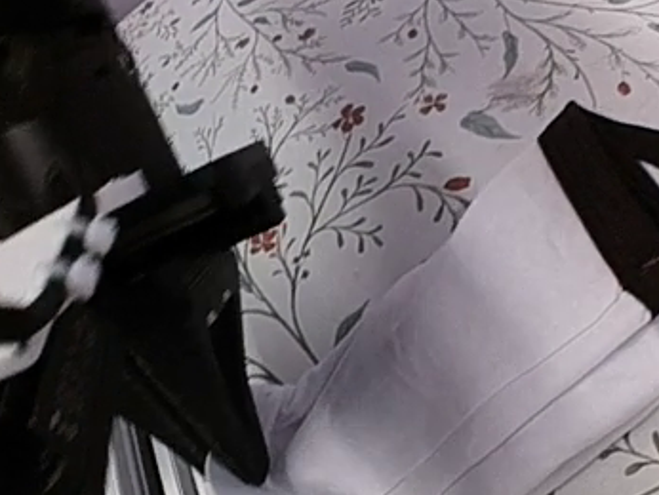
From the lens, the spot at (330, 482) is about 21.2 centimeters away.
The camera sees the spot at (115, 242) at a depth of 15.7 centimeters.
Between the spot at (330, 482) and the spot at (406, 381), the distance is 4.4 centimeters.
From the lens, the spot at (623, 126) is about 22.3 centimeters away.
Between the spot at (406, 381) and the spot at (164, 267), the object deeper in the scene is the spot at (406, 381).
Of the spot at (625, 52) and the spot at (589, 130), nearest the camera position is the spot at (589, 130).
